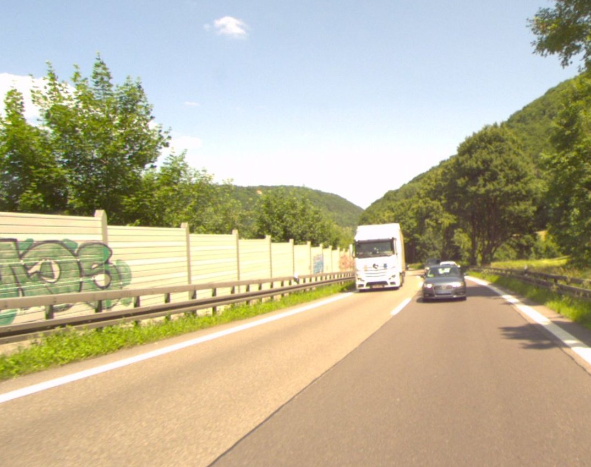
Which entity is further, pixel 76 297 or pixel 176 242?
pixel 176 242

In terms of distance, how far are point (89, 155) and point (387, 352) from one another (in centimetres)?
1215

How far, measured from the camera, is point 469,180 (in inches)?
1892

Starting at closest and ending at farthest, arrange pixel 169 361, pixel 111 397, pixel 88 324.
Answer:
pixel 111 397
pixel 169 361
pixel 88 324

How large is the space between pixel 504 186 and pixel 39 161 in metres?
38.5

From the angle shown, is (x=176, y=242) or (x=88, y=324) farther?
(x=176, y=242)

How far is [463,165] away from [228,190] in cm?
2823

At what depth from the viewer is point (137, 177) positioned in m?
19.6

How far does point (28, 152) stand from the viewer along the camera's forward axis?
1726 cm

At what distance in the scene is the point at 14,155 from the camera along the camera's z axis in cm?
1867

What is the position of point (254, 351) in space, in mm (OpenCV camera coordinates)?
(-678, 2398, 10850)

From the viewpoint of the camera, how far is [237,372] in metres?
8.69

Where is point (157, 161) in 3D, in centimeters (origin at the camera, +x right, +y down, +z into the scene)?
(-382, -215, 1788)

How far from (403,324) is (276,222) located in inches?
1053

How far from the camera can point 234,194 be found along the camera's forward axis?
29.7 m

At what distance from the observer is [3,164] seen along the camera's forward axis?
18.0 meters

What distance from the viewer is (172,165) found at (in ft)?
61.5

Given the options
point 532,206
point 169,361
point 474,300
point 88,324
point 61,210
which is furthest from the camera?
point 532,206

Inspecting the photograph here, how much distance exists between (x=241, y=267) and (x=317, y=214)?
1948cm

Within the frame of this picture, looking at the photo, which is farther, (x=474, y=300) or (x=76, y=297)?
(x=474, y=300)

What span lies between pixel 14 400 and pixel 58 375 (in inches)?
69.6

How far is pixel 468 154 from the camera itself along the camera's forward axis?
5045 centimetres

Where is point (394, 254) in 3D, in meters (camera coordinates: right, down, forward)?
(5.80, 1.18, 28.63)
